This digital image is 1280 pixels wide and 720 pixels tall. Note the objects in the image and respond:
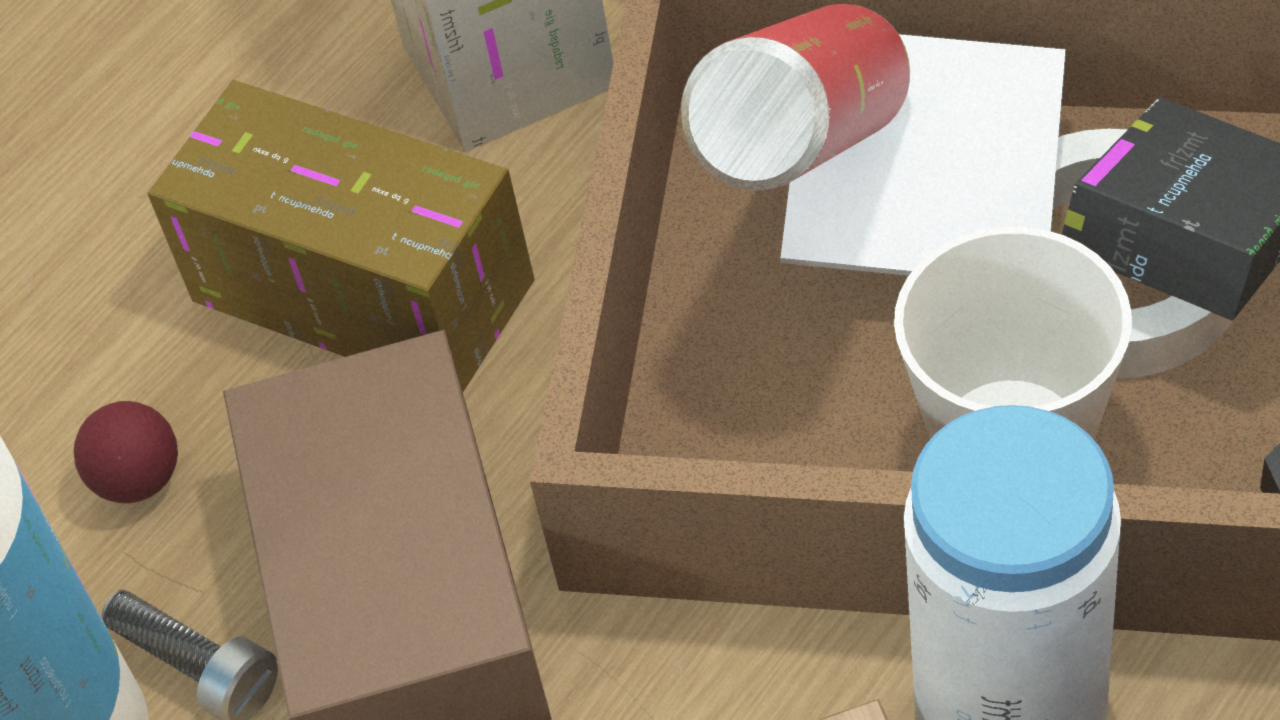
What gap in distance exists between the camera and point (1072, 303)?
37.63 inches

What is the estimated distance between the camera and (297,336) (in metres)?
1.055

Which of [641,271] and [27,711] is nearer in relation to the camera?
[27,711]

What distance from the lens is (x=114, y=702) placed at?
36.20 inches

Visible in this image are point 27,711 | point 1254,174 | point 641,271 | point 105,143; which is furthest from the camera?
point 105,143

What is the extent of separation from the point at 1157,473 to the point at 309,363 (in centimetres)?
33.9

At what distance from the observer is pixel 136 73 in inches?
45.51

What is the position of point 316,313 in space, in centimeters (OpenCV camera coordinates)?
(-12.8, -1.8, 103.1)

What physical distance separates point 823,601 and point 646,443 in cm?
10.1

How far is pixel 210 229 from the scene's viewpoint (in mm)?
1017

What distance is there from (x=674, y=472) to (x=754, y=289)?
0.504 feet

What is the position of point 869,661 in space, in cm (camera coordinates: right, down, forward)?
(8.3, 10.9, 94.2)

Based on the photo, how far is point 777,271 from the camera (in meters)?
1.047

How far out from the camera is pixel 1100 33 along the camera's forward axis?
3.421 feet

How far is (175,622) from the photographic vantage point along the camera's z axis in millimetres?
964

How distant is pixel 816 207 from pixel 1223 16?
0.179 meters

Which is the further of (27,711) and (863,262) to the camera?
(863,262)
